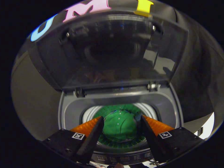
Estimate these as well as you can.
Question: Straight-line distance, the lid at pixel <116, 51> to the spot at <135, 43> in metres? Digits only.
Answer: 0.05

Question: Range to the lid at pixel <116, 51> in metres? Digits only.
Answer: 0.17

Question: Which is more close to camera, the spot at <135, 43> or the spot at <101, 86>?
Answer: spot at <135, 43>

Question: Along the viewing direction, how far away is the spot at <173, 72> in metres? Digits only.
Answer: 0.21

